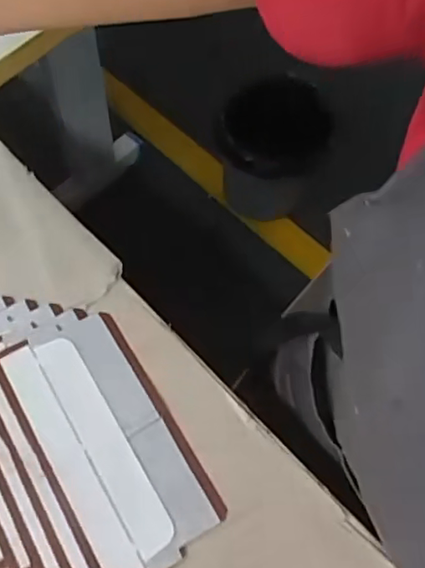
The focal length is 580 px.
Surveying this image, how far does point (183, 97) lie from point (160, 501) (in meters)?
0.979

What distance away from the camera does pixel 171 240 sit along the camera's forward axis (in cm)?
150.6

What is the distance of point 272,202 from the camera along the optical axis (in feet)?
5.233

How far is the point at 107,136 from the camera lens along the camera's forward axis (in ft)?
4.843

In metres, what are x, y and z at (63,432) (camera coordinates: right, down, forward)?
(-0.139, 0.136, 0.516)

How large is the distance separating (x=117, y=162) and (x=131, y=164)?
4.4 centimetres

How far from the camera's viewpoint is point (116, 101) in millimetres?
1493

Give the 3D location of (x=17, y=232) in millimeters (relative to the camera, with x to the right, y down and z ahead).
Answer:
(-239, -63, 680)

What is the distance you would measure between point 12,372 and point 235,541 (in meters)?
0.257

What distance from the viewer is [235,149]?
1306 millimetres

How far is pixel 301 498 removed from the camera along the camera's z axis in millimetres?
513

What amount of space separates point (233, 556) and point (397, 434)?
305 mm

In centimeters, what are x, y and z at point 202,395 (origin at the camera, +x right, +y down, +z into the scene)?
(-1.3, 10.5, 54.7)

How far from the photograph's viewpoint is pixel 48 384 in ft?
1.763

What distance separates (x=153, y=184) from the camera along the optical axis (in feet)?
5.099

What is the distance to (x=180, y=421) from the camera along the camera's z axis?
0.536m
